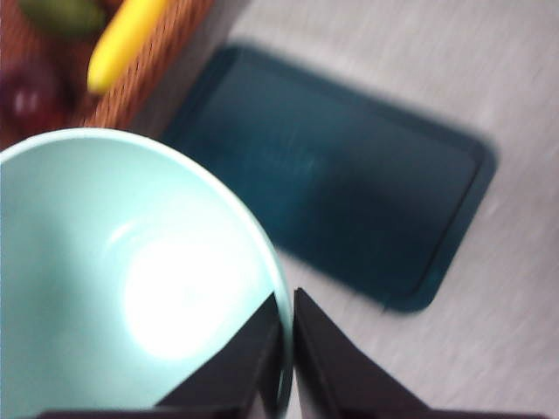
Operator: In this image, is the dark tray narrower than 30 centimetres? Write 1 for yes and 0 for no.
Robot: 1
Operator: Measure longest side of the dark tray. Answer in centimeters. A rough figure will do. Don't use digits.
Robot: Twenty-seven centimetres
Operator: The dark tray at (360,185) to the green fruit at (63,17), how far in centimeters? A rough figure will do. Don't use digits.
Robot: Thirty centimetres
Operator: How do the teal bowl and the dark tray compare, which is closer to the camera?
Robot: The teal bowl
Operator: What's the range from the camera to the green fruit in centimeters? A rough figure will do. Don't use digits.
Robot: Thirty-five centimetres
